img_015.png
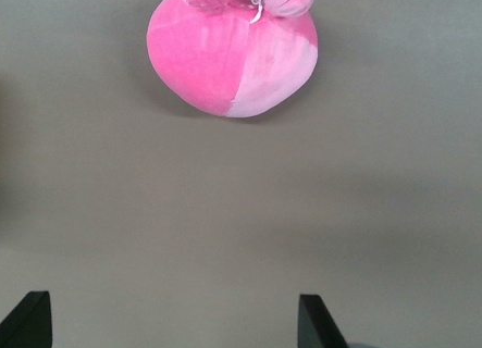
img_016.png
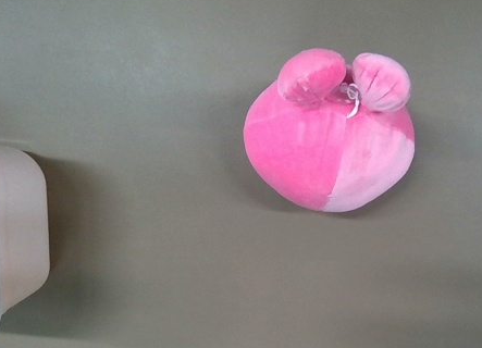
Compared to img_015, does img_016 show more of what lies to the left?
yes

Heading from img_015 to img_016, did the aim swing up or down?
up

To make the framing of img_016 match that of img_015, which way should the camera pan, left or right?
right

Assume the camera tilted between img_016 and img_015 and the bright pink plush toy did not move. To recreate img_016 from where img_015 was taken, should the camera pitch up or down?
up

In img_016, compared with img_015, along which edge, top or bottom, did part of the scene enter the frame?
top

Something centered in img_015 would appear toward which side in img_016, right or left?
right

